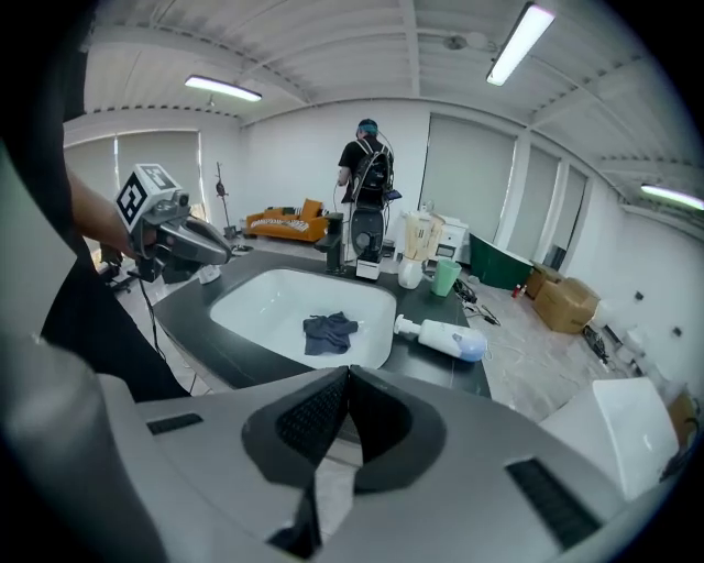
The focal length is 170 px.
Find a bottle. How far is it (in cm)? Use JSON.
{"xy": [463, 343], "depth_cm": 24.3}
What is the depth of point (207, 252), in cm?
17.5
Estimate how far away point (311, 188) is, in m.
2.98
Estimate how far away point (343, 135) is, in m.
2.37
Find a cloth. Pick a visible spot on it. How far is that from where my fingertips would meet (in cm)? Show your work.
Where the fingertips would meet: pixel (340, 362), depth ≈ 10.7 cm
Cloth: pixel (326, 333), depth ≈ 46.2 cm
Ahead = object depth - fingertip depth = 46.2 - 10.7 = 35.5 cm
Right of the fingertips ≈ -6.4 cm
Down from the fingertips ≈ 8.7 cm
Total distance = √(ahead² + right² + down²) = √(35.5² + (-6.4)² + 8.7²) = 37.1 cm
